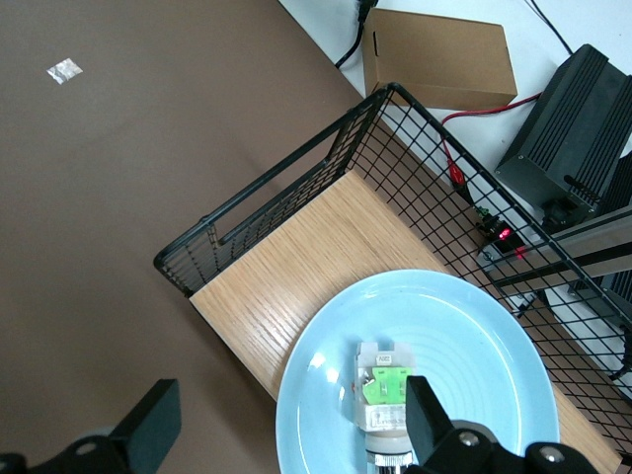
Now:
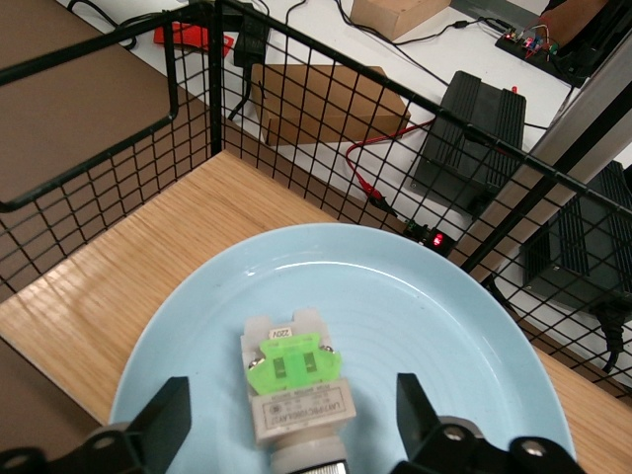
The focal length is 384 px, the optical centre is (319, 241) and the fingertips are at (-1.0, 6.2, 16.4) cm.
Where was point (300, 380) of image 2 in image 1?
[395, 399]
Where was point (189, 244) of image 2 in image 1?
[320, 260]
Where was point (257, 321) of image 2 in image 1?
[370, 346]
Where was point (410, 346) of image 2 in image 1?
[465, 371]
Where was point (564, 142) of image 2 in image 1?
out of view
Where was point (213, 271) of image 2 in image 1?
[342, 298]
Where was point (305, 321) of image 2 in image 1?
[401, 351]
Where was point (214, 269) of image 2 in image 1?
[343, 296]
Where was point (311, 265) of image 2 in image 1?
[408, 295]
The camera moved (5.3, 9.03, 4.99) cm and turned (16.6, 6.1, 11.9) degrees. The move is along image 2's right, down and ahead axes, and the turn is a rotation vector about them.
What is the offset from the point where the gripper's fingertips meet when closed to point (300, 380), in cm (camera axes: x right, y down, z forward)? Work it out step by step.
Same point in image 1: (395, 399)
Lens distortion: small
Corrected for the turn = (395, 399) rotated by (-16.6, -6.1, -11.9) degrees = (411, 525)
Shift in y = 525 - 380 = 145 px
Pixels from centre = 525 - 241 = 284 px
Depth = (focal length × move down - pixels from centre × move ahead) / shift = (384 × 9.03 - 284 × 4.99) / 145 = (3467.52 - 1417.16) / 145 = 2050.36 / 145 = 14.1 cm
Right of the camera = (x - centre x) × depth / focal length = (300 - 319) × 14.1 / 384 = -0.7 cm
Down from the camera = (y - centre y) × depth / focal length = (380 - 241) × 14.1 / 384 = 5.1 cm
Offset = (right, down, depth) - fingertips = (-0.7, 5.1, 14.1) - (-1.0, 6.2, 16.4) = (0.3, -1.1, -2.3) cm
Between the fingers? maybe
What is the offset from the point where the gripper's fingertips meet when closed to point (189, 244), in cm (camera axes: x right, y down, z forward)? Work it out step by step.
Same point in image 1: (320, 260)
Lens distortion: small
Corrected for the turn = (320, 260) rotated by (-16.6, -6.1, -11.9) degrees = (294, 380)
Shift in y = 380 - 244 = 136 px
Pixels from centre = 380 - 241 = 139 px
Depth = (focal length × move down - pixels from centre × move ahead) / shift = (384 × 9.03 - 139 × 4.99) / 136 = (3467.52 - 693.61) / 136 = 2773.91 / 136 = 20.4 cm
Right of the camera = (x - centre x) × depth / focal length = (189 - 319) × 20.4 / 384 = -6.9 cm
Down from the camera = (y - centre y) × depth / focal length = (244 - 241) × 20.4 / 384 = 0.2 cm
Offset = (right, down, depth) - fingertips = (-6.9, 0.2, 20.4) - (-1.0, 6.2, 16.4) = (-5.9, -6.0, 4.0) cm
Between the fingers? no
